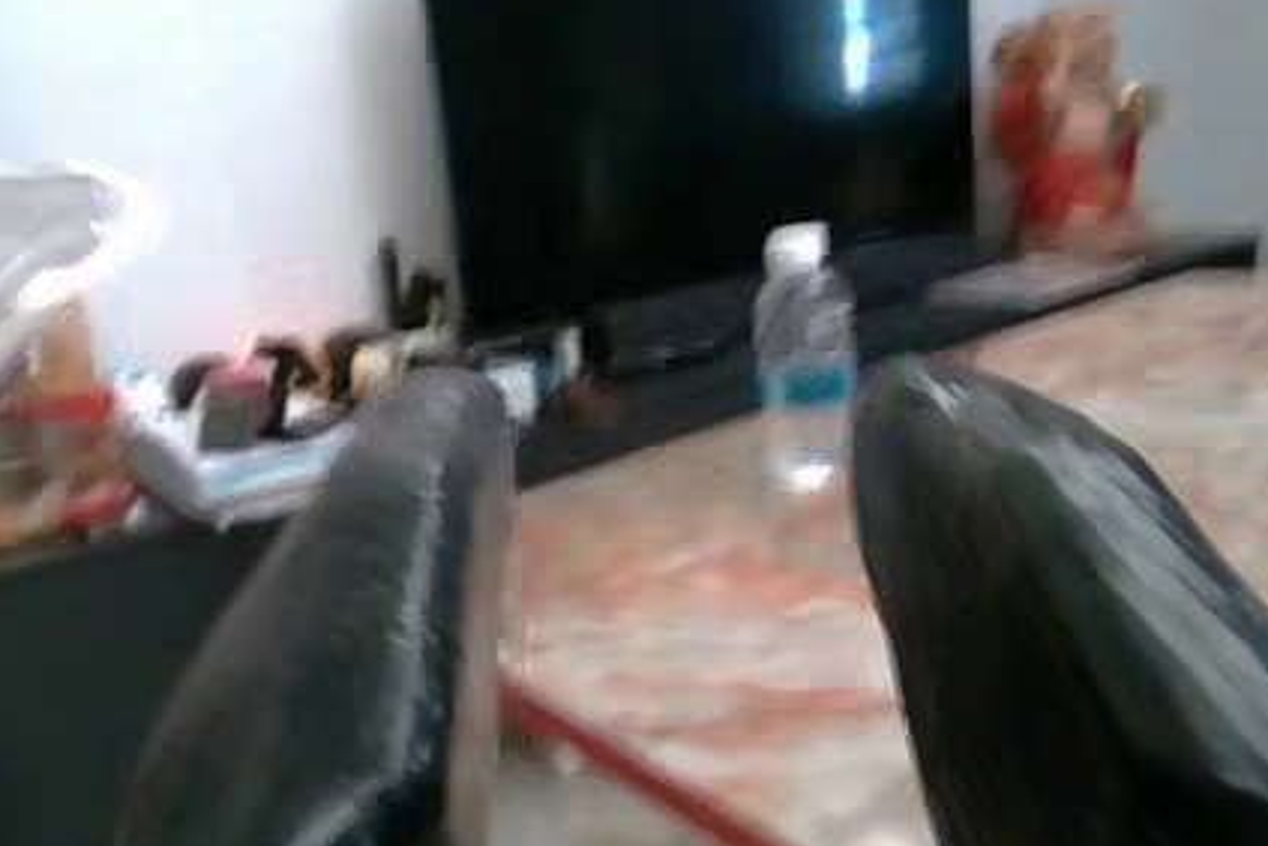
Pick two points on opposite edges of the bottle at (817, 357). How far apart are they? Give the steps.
Actual size: about 6.1 cm
Endpoints: (756, 362), (852, 355)
Size in pixels = sqrt((852 - 756)^2 + (362 - 355)^2) = 96 px
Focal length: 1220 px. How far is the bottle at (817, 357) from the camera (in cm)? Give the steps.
Distance from the camera = focal length * actual size / size in pixels = 1220 * 6.1 / 96 = 77.5 cm
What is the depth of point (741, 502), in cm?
67.8
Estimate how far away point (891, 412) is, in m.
0.090
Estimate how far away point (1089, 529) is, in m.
0.067
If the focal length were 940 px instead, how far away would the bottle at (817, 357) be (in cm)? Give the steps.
Distance from the camera = focal length * actual size / size in pixels = 940 * 6.1 / 96 = 59.7 cm
